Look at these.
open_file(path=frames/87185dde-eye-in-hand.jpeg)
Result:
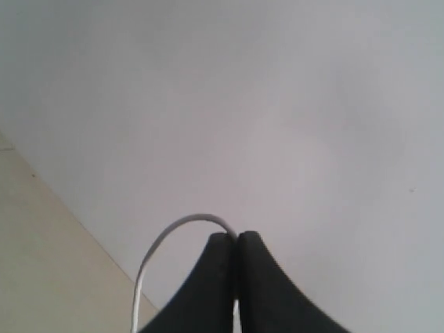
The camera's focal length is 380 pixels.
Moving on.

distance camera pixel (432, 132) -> I'd say 0.499 meters.
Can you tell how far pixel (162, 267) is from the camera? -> Around 0.799 meters.
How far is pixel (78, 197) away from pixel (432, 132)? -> The distance is about 0.755 meters.
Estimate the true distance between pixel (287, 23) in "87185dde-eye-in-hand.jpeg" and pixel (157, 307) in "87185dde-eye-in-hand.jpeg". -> Just about 0.624 meters.
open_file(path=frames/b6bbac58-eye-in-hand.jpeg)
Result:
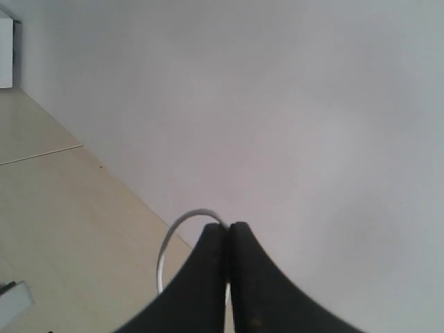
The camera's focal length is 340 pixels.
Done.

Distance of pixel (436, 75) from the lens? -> Maybe 0.457 meters.
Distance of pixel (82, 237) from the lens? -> Depth: 0.802 meters.
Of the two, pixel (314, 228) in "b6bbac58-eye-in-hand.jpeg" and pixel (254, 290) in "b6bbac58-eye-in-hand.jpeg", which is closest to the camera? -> Pixel (254, 290) in "b6bbac58-eye-in-hand.jpeg", by the look of it.
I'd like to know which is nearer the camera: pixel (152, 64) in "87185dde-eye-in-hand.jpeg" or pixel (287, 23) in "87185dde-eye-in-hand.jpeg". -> Pixel (287, 23) in "87185dde-eye-in-hand.jpeg" is closer.
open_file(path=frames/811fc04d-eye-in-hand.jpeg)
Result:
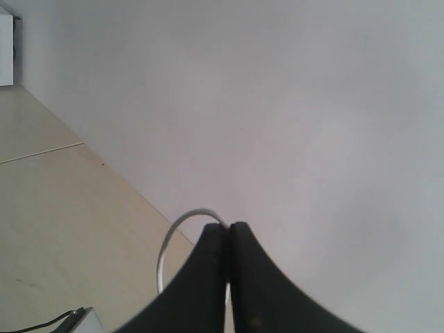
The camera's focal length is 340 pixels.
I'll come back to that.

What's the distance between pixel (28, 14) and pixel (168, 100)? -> Best guess: 0.624 meters.
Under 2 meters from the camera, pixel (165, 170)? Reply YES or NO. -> YES
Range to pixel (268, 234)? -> I'd estimate 0.689 meters.
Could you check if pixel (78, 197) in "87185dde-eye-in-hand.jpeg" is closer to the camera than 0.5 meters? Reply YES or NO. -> NO
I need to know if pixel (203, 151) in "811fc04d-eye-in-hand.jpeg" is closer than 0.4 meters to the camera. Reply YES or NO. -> NO
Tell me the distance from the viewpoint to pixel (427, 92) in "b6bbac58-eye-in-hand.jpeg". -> Around 0.467 meters.
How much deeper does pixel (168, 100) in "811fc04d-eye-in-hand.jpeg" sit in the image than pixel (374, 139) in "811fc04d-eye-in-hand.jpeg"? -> Approximately 0.260 meters.
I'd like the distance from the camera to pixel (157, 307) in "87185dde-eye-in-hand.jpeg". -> I'd say 0.836 meters.
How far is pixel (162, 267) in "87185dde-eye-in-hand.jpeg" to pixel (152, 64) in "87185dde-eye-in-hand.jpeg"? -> Approximately 0.403 meters.
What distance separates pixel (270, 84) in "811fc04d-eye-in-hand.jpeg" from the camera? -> Close to 0.604 meters.
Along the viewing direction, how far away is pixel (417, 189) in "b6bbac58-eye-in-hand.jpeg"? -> About 0.504 meters.
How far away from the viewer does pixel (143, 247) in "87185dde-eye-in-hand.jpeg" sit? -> 0.834 meters, roughly.
